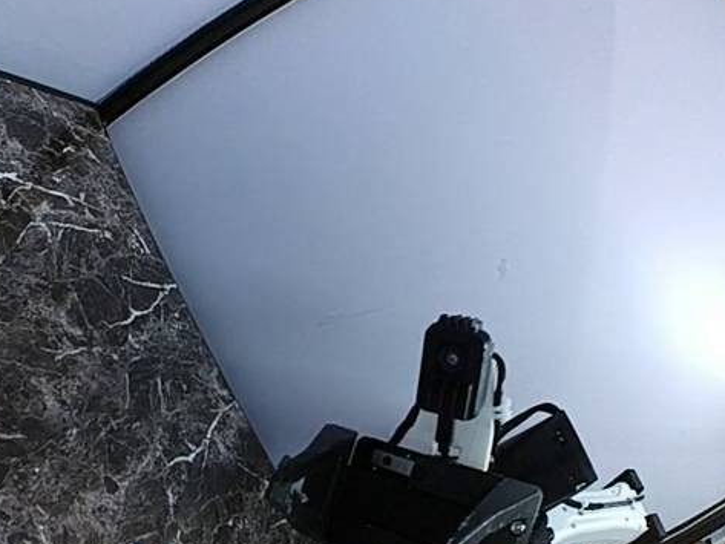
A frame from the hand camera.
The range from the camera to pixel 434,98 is 27.3 in.
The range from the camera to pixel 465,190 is 27.3 in.
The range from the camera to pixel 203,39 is 28.1 in.
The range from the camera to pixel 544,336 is 26.9 in.
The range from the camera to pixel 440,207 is 27.5 in.
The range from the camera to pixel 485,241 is 27.2 in.
